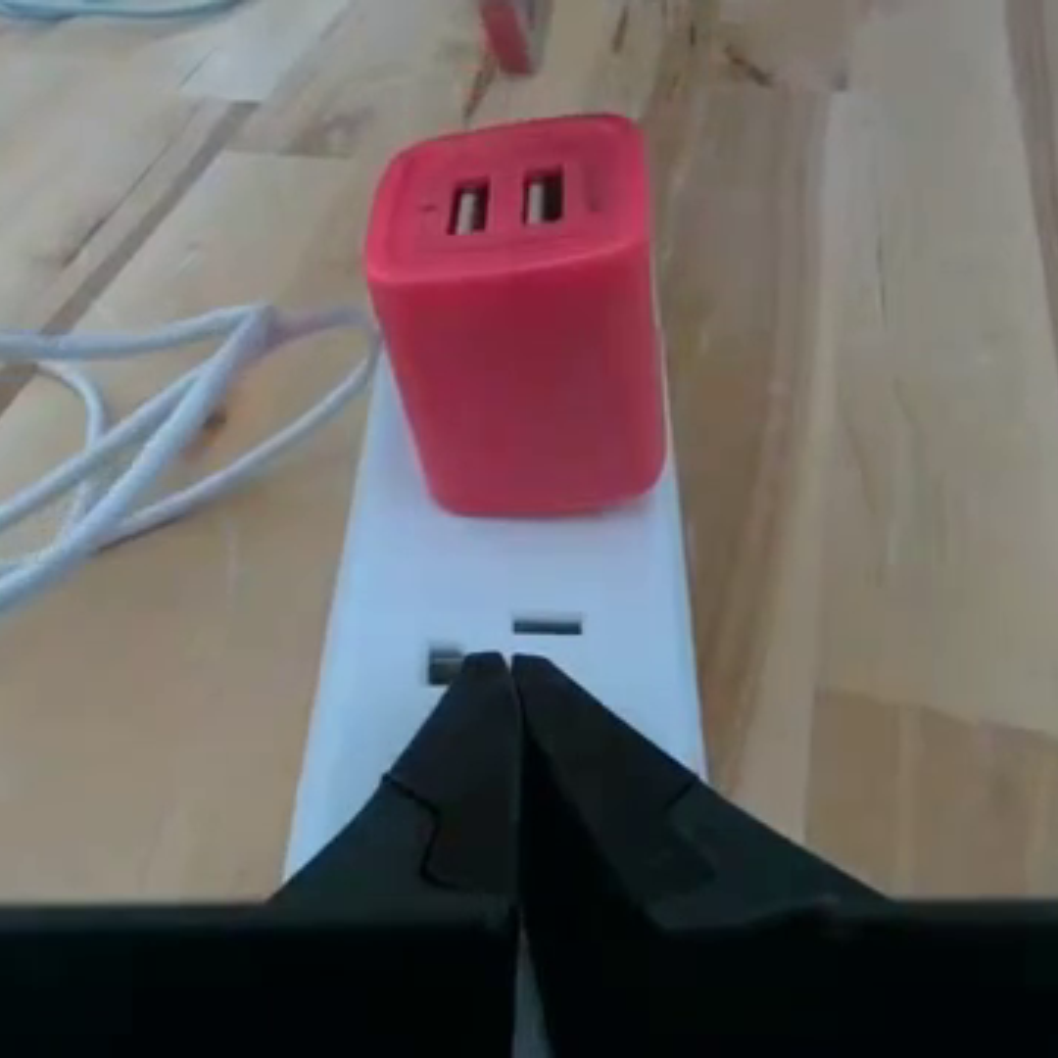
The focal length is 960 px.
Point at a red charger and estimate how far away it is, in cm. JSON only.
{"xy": [509, 224], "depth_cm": 10.8}
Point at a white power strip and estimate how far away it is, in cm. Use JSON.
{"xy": [562, 589], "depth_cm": 12.2}
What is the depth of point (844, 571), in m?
0.163
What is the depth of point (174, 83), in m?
0.320
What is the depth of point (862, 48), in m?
0.293
